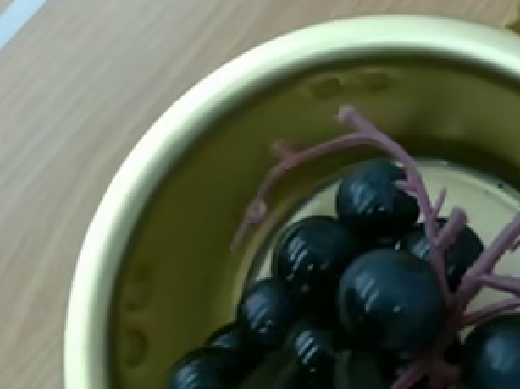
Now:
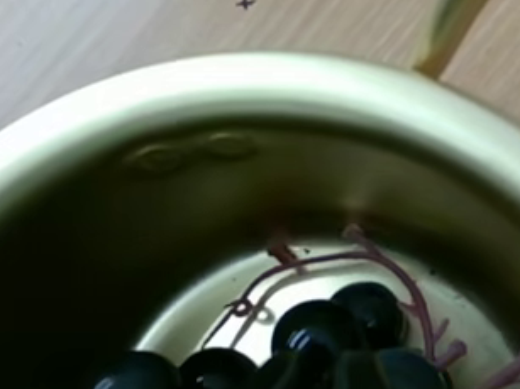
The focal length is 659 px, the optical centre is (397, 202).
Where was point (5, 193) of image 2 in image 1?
[230, 105]
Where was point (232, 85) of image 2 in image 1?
[386, 35]
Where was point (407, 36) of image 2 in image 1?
[485, 3]
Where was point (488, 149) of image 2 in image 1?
out of view
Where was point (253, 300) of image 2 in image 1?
hidden
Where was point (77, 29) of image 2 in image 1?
out of view
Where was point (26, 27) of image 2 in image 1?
out of view
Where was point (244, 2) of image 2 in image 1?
out of view
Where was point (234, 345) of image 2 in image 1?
hidden
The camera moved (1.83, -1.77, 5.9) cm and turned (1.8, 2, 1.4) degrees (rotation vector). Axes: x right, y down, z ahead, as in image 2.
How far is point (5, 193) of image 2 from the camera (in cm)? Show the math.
Match in image 1: (230, 105)
Lens distortion: small
With the camera's turn undone = (230, 105) rotated by (-1.8, -2, -1.4) degrees = (204, 130)
Disparity in x = 204 - 5 = 199 px
Pixels from centre = 204 - 397 = -193 px
Depth = (focal length × move right - pixels from centre × move ahead) / disparity = (659 × 1.83 - (-193) × 5.9) / 199 = (1205.97 - (-1138.7)) / 199 = 2344.67 / 199 = 11.8 cm
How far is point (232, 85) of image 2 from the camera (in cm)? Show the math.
Match in image 1: (386, 35)
Lens distortion: small
With the camera's turn undone = (386, 35) rotated by (-1.8, -2, -1.4) degrees = (359, 57)
Disparity in x = 359 - 232 = 127 px
Pixels from centre = 359 - 397 = -38 px
Depth = (focal length × move right - pixels from centre × move ahead) / disparity = (659 × 1.83 - (-38) × 5.9) / 127 = (1205.97 - (-224.2)) / 127 = 1430.17 / 127 = 11.3 cm
